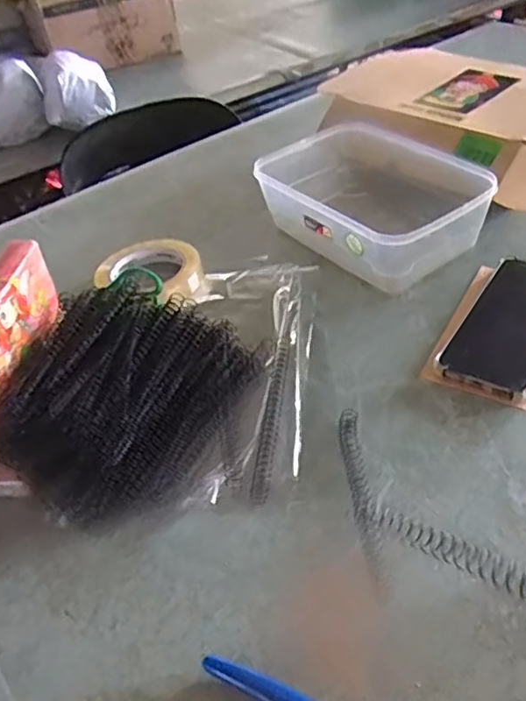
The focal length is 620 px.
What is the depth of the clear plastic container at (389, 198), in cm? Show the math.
Opposite edges: (257, 159), (473, 246)
Physical size ≈ 24.6 cm
Size in the image = √((473 - 257)² + (246 - 159)²) = 233 px
Depth = focal length · physical size / size in the image = 620 · 24.6 / 233 = 65.5 cm
